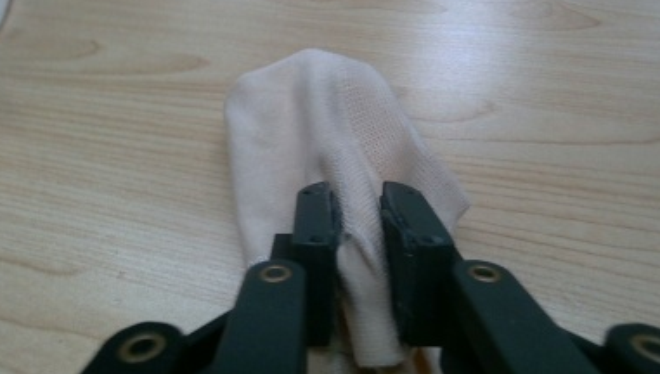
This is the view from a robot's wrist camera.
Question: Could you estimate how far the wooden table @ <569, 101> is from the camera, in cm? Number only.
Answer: 14.3

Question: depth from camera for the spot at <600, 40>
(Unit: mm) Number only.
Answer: 162

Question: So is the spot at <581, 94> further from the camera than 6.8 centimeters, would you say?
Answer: yes

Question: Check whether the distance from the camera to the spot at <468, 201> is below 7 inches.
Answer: yes

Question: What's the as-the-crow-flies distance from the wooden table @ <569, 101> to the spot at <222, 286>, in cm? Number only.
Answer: 14.0

